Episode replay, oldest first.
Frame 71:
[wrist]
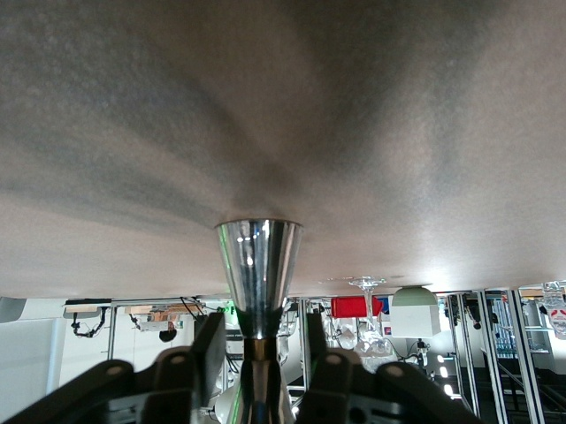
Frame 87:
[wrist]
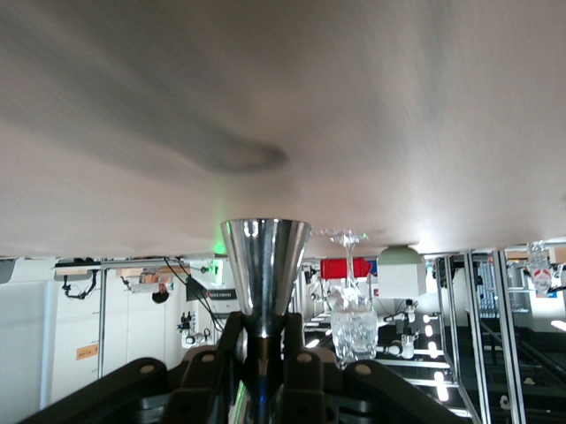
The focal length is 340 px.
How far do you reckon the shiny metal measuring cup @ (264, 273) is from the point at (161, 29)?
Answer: About 9.4 centimeters.
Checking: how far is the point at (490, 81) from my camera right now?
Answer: About 9.0 centimeters.
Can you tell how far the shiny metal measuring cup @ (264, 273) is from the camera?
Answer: About 13.7 centimeters.
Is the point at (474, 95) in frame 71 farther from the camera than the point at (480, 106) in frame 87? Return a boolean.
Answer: False
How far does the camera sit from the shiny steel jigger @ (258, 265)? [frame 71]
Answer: About 14.1 centimeters.
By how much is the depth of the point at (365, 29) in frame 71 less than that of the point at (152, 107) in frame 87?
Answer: 5.2 centimeters.
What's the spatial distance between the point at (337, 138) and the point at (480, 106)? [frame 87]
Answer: About 4.7 centimeters.
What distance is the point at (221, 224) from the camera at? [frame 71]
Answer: About 14.3 centimeters.
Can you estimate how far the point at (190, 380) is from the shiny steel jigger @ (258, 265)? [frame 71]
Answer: About 5.1 centimeters.
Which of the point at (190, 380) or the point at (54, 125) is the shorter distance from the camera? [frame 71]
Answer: The point at (54, 125).
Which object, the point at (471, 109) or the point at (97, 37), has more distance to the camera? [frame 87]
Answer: The point at (471, 109).
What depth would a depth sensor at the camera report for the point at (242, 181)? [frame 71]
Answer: About 9.6 centimeters.
